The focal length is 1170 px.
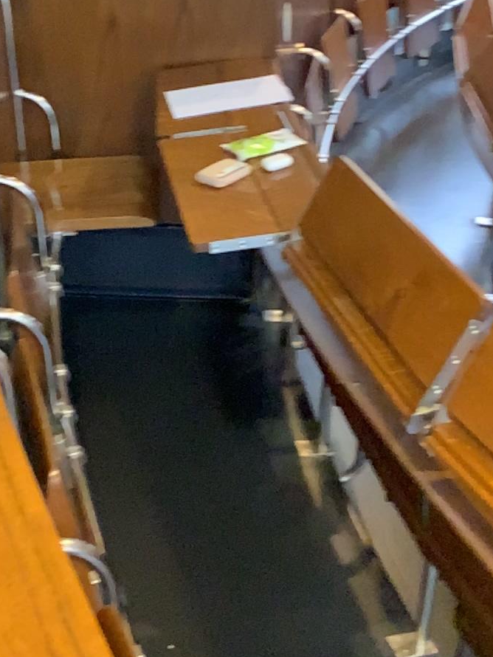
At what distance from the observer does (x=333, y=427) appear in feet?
9.77

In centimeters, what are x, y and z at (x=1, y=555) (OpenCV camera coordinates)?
(-21, 20, 104)

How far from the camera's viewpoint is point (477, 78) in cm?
360

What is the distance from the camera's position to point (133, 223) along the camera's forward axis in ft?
10.6

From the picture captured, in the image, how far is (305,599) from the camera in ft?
8.14

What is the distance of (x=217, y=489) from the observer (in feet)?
9.16

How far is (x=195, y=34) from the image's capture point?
3212mm

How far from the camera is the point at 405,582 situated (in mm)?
2668

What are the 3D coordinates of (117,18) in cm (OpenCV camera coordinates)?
(-36, -86, 319)

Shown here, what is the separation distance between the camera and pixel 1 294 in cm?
240

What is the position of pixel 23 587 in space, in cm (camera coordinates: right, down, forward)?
(-19, 22, 100)

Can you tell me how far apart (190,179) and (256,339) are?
0.94 metres

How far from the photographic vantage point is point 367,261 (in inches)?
77.8
